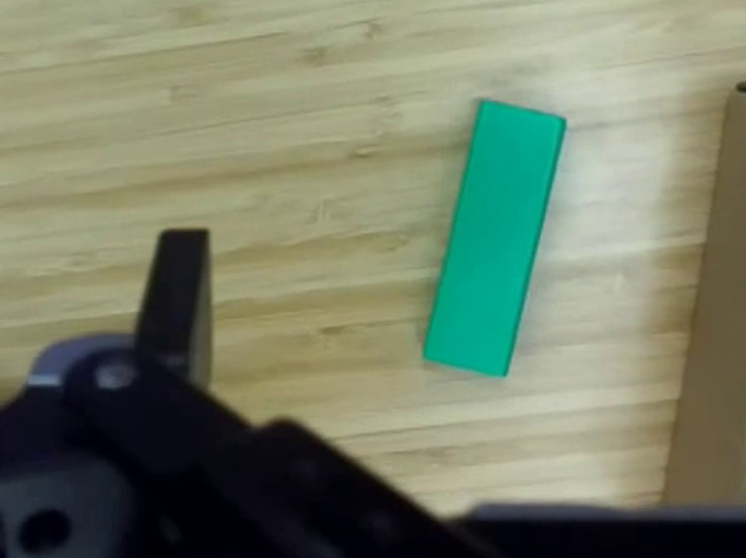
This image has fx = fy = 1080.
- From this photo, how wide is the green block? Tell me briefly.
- Probably around 30 mm.
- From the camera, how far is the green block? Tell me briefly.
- 361 mm or so.
